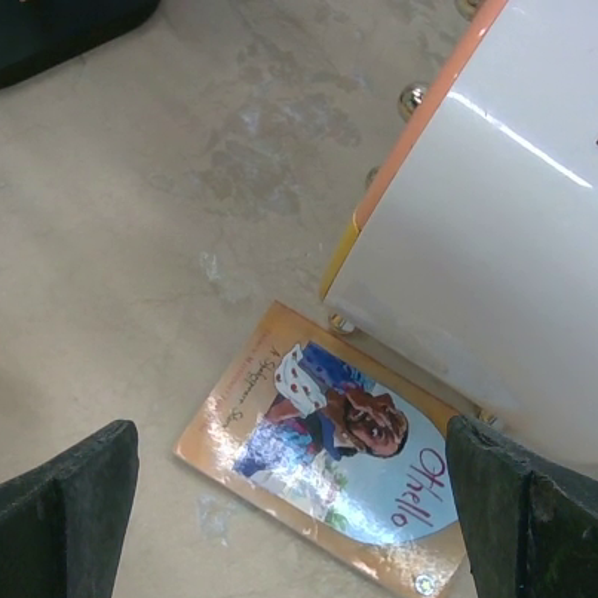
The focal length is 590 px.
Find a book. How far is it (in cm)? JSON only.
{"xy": [307, 429], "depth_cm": 39.3}
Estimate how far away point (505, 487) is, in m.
0.106
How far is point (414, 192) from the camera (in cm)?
22.4
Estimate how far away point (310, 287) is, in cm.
43.0
